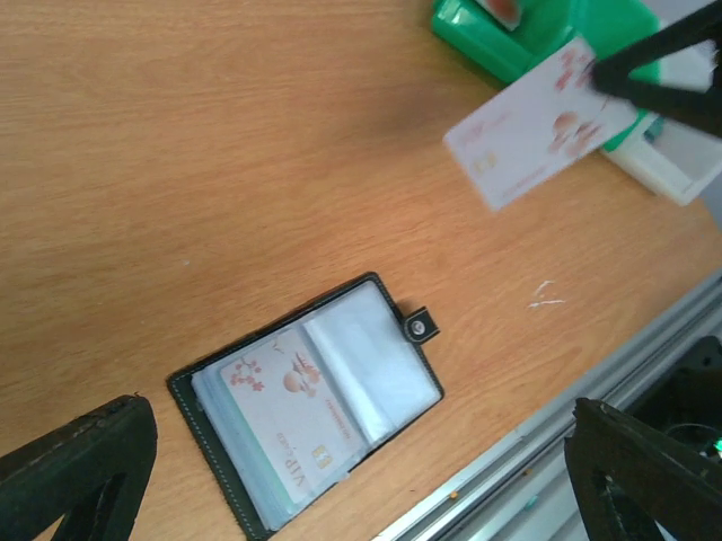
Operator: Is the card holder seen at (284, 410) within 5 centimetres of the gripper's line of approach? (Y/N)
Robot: N
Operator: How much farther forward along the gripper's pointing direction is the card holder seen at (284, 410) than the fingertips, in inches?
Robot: 4.8
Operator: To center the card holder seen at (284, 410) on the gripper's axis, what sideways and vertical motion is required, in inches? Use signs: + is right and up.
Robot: [-1.8, -4.5]
